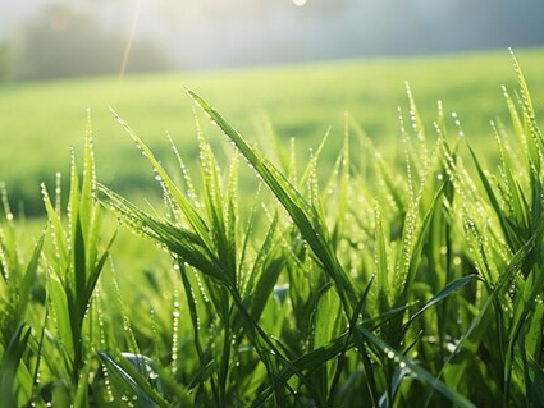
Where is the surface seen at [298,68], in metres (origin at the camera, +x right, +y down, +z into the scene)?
(0.87, -4.37, 28.07)

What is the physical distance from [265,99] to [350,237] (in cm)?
1403

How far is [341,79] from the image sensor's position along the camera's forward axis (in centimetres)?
1880

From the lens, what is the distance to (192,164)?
8.53 metres

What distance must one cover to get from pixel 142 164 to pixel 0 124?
8.17 metres

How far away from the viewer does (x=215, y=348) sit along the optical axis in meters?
0.99

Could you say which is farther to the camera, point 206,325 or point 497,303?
point 206,325

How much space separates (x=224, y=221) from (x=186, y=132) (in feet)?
37.1

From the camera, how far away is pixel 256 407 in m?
0.89

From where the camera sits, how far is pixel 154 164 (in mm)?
913

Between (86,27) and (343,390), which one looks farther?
(86,27)

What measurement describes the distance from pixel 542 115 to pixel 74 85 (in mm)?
21910

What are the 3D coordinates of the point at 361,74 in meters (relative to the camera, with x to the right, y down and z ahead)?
(2.00, -2.89, 19.46)

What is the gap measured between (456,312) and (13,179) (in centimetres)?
808

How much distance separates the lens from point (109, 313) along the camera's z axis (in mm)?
1399

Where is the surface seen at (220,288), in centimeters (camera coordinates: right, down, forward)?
(-5, 9, 92)

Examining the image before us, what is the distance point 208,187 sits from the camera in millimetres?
899

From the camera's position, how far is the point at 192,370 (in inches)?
50.1

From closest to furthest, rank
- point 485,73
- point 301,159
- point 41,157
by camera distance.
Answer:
point 301,159, point 41,157, point 485,73

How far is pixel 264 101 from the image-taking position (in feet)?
47.8

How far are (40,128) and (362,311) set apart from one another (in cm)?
1438

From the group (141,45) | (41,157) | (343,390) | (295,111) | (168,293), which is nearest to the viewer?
(343,390)

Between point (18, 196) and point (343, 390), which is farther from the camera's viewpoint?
point (18, 196)
